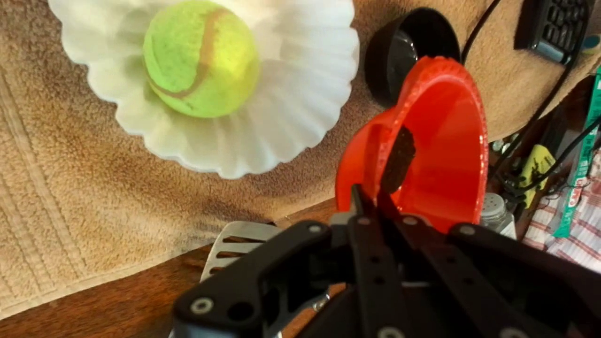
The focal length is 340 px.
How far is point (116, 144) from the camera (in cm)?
22.1
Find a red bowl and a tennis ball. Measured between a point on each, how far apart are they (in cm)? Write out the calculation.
Red bowl: at (439, 111), depth ~ 20.9 cm
Tennis ball: at (201, 54), depth ~ 17.7 cm
Difference in the image plane ~ 13.7 cm
Depth difference = 20.9 - 17.7 = 3.2 cm
Straight-line distance = sqrt(difference in the image plane**2 + depth difference**2) = sqrt(13.7**2 + 3.2**2) = 14.1 cm
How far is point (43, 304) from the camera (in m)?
0.23
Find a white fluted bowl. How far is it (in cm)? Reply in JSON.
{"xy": [236, 144], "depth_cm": 22.4}
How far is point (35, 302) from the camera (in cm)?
22.0
